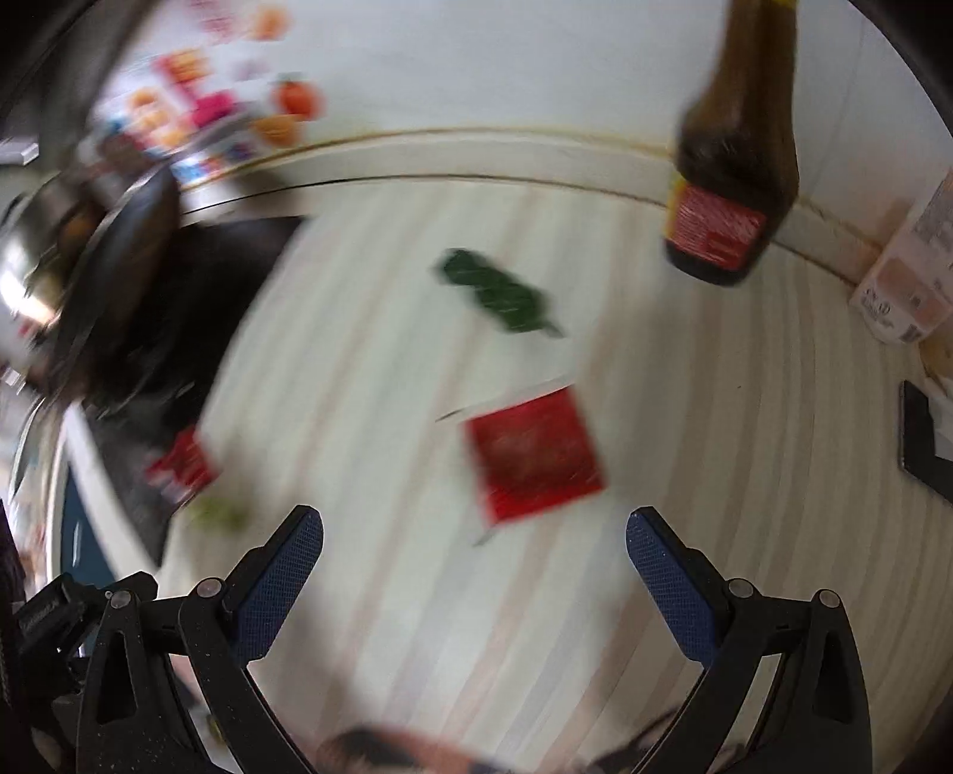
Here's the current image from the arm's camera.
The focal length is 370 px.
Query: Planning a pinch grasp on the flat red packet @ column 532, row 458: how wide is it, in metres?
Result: 0.063 metres wide.
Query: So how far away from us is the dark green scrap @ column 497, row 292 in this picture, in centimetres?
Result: About 23.1 centimetres from the camera.
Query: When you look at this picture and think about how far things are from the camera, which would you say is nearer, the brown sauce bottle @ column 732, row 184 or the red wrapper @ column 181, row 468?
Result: The brown sauce bottle, I think.
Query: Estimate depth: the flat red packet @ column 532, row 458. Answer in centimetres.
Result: It's 19.6 centimetres away.
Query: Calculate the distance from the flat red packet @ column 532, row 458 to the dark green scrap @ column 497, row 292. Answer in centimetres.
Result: It comes to 10.8 centimetres.
